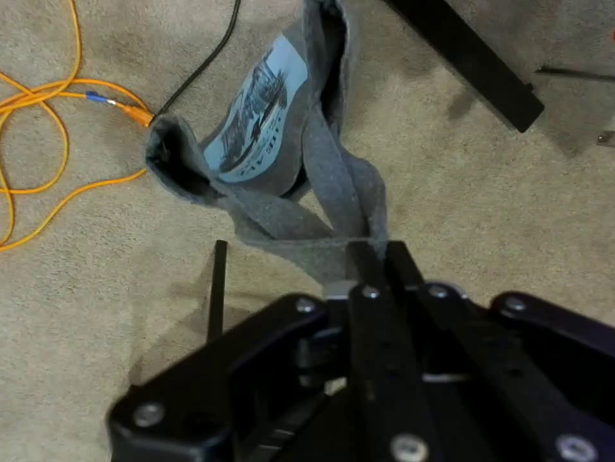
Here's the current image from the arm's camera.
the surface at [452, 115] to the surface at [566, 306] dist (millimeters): 696
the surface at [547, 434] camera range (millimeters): 72
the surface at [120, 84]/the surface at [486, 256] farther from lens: surface at [486, 256]
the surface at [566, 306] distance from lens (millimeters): 1407
